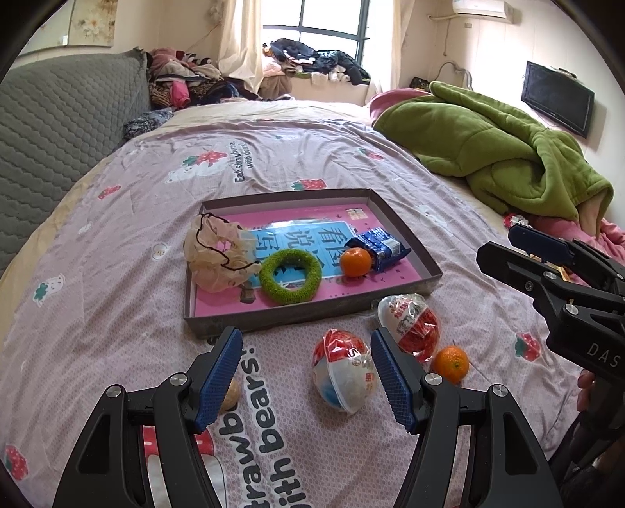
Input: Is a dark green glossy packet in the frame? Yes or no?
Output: no
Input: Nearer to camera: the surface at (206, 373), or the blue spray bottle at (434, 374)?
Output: can't see any blue spray bottle
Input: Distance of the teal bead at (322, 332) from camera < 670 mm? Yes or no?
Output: not in frame
Input: Locate a mandarin and estimate the distance from the camera (millimeters).
Output: (356, 262), 279 mm
Input: Give a pixel on the blue snack packet, and its distance along the optical axis in millimeters.
Output: (377, 244), 301 mm
